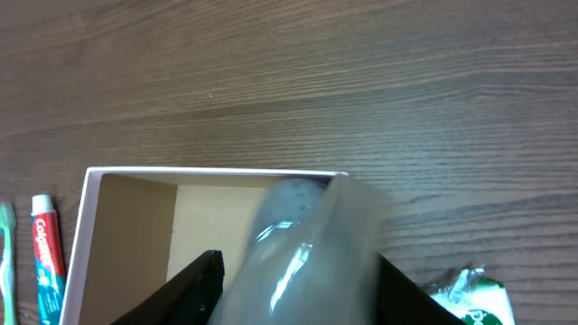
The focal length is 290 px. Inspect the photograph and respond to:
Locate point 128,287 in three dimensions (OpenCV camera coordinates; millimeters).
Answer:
(-133, 107, 245)

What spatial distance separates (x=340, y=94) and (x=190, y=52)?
18.1 centimetres

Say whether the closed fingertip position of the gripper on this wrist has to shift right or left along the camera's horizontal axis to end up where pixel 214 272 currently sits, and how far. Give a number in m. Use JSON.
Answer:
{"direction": "left", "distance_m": 0.022}

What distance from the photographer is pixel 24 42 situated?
0.415 metres

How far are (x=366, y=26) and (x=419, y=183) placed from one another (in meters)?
0.157

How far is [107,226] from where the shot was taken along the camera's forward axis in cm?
22.4

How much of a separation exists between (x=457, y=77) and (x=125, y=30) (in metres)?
0.381

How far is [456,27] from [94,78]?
0.407m

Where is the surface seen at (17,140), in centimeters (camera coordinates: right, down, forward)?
(-35.5, -2.8, 38.3)

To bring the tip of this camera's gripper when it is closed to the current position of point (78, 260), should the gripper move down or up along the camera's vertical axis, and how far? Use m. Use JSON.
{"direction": "down", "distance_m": 0.035}

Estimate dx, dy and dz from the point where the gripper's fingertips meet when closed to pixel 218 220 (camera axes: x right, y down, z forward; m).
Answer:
(-0.066, 0.023, 0.191)

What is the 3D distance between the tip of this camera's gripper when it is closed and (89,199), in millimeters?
184

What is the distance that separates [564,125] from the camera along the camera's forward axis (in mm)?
221

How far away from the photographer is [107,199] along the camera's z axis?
0.734ft

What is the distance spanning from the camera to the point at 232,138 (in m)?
0.297

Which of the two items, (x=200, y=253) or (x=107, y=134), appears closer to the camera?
(x=200, y=253)

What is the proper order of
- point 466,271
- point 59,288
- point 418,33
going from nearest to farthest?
point 466,271
point 418,33
point 59,288

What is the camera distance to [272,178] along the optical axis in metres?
0.199

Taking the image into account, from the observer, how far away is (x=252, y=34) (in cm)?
31.4

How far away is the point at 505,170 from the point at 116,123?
392mm

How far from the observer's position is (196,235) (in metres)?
0.289

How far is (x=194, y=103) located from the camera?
317mm

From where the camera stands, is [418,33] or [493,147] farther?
[418,33]

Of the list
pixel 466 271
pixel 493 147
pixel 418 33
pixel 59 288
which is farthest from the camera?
pixel 59 288

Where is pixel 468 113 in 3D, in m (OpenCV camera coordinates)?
(0.151, -0.040, 0.241)

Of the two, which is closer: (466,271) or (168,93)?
(466,271)

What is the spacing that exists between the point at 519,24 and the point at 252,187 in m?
0.268
